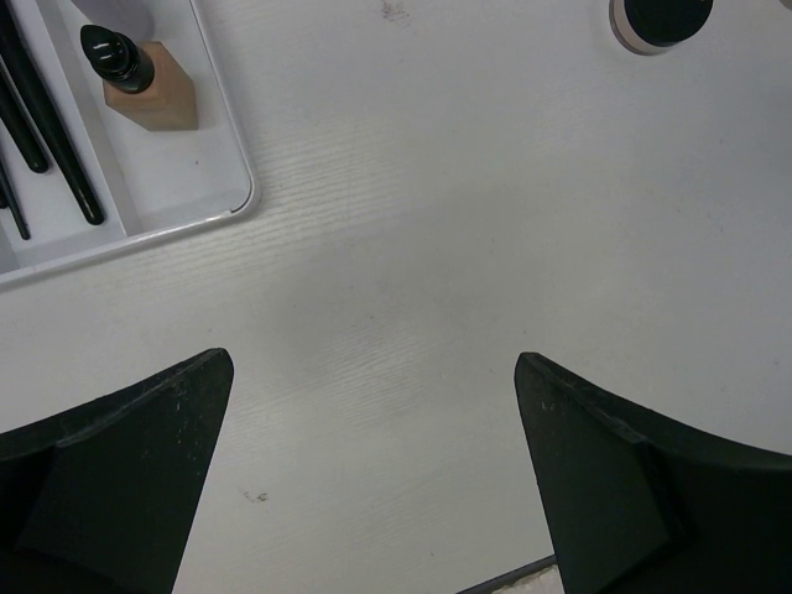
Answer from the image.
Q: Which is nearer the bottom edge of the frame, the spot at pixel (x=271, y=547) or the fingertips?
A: the spot at pixel (x=271, y=547)
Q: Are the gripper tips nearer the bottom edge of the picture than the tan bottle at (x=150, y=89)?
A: yes
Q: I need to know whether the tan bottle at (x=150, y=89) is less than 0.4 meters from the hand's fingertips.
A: yes
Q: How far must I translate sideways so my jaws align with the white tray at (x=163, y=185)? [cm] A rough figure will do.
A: 14 to the left
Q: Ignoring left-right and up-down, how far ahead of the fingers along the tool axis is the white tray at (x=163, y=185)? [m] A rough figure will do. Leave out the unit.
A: 0.18
